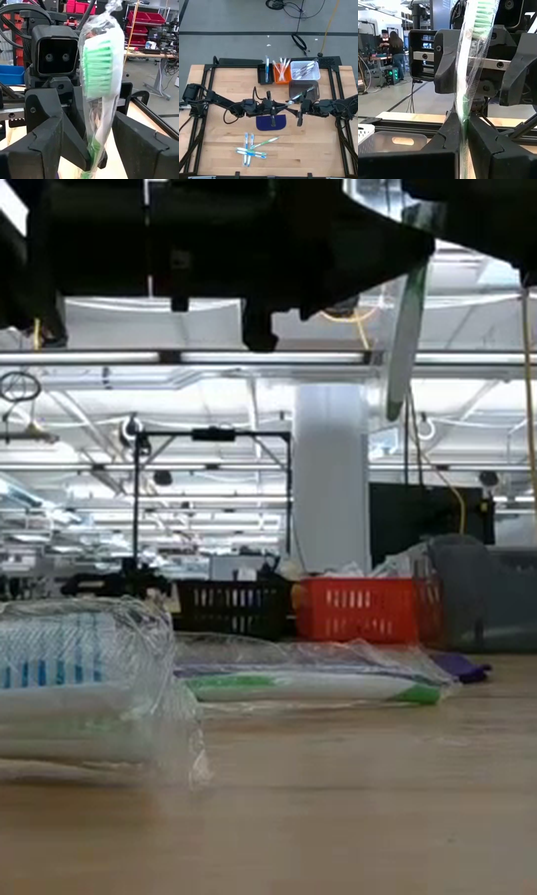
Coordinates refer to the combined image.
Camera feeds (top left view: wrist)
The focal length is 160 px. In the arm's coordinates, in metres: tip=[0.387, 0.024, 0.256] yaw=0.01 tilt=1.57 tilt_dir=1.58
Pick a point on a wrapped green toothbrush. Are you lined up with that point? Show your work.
Wrapped green toothbrush: pixel (98, 74)
Going straight down, the gripper lands at: (84, 145)
Offset right in the image ~ 0.001 m
Offset up in the image ~ -0.016 m (as if seen from straight overhead; perspective puts the point's pixel above the landing spot)
Image right, in the arm's axes = (cos(yaw), sin(yaw)) = (cos(0.01), sin(0.01)) = (1.000, 0.010)
Image up, in the arm's axes = (-sin(yaw), cos(yaw)) = (-0.010, 1.000)
Move = offset right * image right + offset up * image up = 0.001 * (1.000, 0.010) + (-0.016) * (-0.010, 1.000) = (0.001, -0.016) m
Target = tip + move = (0.387, 0.024) + (0.001, -0.016) = (0.388, 0.008) m
Distance to move = sqrt(0.001**2 + (-0.016)**2) = 0.016 m
Lined up (within 0.02 m)? 0.016 < 0.02, so yes
